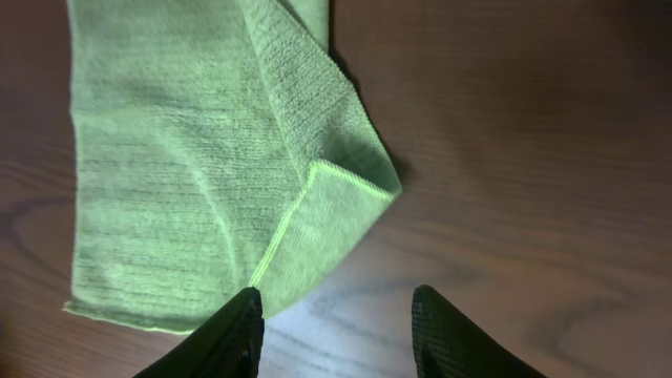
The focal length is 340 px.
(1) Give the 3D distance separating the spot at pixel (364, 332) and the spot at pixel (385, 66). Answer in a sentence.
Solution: That's roughly 180 mm.
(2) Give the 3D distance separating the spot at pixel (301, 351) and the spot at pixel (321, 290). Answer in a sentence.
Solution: That's roughly 48 mm.
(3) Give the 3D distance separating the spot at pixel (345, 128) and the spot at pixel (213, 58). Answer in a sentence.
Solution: That's roughly 116 mm.
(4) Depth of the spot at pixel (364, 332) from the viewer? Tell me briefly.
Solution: About 233 mm.
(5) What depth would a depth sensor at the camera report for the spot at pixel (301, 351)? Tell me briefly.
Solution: Around 244 mm.
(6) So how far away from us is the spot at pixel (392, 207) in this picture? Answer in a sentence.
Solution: I'd say 226 mm.
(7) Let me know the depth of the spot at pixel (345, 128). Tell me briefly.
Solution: Approximately 228 mm.
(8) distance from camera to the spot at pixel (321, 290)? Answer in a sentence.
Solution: I'd say 239 mm.
